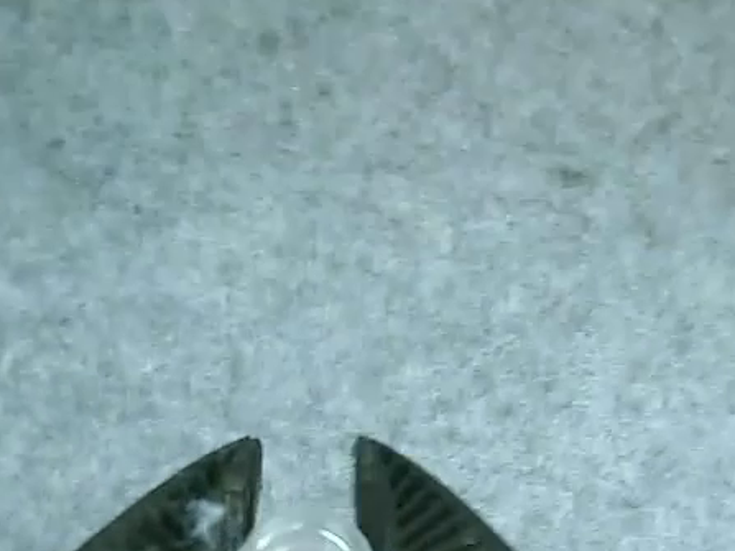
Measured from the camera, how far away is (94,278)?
0.180m

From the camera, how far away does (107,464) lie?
18.3 centimetres

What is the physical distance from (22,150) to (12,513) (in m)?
0.090

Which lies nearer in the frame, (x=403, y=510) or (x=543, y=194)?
(x=403, y=510)

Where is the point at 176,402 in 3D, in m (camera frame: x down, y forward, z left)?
(0.032, 0.186, 0.049)

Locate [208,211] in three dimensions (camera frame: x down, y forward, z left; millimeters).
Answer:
(-16, 186, 40)

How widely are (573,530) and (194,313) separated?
12.3 cm

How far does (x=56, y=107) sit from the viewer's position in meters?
0.177

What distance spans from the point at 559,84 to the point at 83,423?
0.153 meters

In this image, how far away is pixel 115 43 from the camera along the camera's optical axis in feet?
0.590

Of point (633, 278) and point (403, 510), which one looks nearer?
point (403, 510)

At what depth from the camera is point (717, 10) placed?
21.4cm

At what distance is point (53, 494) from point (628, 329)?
0.527 ft

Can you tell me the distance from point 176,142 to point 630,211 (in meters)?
0.124

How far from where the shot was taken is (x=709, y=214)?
21.6 cm

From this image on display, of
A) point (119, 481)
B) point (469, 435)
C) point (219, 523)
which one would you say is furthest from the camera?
point (469, 435)

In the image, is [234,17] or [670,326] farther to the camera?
[670,326]

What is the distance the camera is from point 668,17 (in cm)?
21.1

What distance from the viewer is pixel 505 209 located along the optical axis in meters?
0.203

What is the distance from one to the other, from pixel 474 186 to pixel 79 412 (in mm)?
118

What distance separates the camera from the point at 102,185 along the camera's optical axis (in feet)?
0.591

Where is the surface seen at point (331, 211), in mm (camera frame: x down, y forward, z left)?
(-17, 193, 9)

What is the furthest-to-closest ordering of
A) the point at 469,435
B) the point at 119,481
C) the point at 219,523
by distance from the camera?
the point at 469,435 → the point at 119,481 → the point at 219,523
